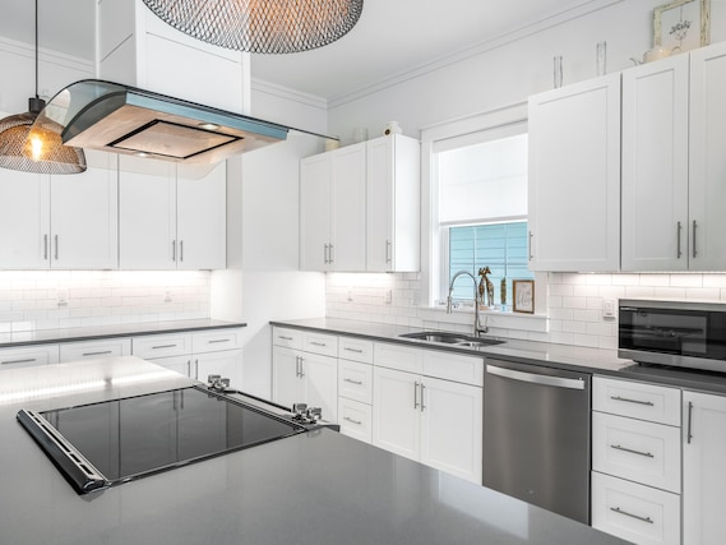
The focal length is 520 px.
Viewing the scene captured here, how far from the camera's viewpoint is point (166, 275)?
4507mm

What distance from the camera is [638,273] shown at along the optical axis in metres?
2.83

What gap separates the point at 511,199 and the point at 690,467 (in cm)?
197

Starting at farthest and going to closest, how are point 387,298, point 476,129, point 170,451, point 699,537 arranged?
point 387,298
point 476,129
point 699,537
point 170,451

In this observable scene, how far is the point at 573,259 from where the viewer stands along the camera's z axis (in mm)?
2814

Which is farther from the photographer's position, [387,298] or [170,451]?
[387,298]

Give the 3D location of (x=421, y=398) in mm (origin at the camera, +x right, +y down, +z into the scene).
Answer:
(375, 807, 3315)

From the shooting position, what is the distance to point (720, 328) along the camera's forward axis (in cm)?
218

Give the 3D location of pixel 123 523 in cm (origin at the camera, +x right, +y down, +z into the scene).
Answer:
(-45, 47, 97)

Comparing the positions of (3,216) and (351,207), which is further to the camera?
(351,207)

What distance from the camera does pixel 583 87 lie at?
2.75 m

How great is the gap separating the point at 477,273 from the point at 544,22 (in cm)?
172

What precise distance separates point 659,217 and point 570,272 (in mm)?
671

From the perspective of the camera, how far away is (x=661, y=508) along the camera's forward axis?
88.5 inches

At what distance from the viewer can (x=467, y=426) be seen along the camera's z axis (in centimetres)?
304

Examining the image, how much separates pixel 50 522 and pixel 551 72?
11.3 feet

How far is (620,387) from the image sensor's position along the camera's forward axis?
236cm

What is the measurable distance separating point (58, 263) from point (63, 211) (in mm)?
372

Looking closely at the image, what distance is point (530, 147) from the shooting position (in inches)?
118

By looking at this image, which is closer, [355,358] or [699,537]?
[699,537]

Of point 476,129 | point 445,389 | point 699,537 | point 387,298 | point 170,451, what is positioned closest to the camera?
point 170,451

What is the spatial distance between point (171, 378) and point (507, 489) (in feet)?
6.06

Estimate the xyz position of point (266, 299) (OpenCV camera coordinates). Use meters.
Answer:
(-0.85, 0.24, 4.59)
